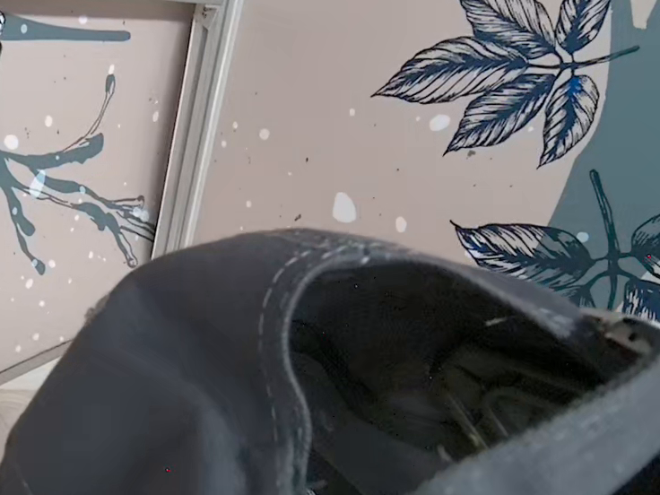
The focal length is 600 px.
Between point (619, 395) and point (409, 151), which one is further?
point (409, 151)

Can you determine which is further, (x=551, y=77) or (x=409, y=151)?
(x=409, y=151)

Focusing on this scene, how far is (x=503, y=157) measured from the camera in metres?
0.675

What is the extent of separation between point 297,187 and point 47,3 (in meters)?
0.344

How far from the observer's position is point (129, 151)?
2.531ft

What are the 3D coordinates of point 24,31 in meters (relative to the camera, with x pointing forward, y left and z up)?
(0.569, 0.300, 0.201)

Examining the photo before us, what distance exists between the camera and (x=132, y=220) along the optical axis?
2.724 feet

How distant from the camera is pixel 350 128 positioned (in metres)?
0.734

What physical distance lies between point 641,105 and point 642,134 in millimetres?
23

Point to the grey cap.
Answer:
(156,455)

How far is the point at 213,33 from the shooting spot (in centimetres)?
75.5

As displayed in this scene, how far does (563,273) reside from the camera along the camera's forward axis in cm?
67.6

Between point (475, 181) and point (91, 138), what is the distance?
16.95 inches

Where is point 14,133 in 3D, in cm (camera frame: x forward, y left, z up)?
(60.0, 33.3, 11.7)

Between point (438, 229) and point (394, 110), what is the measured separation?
0.421 ft

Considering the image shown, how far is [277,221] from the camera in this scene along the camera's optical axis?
799 mm

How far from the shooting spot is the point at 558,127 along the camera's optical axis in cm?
65.2
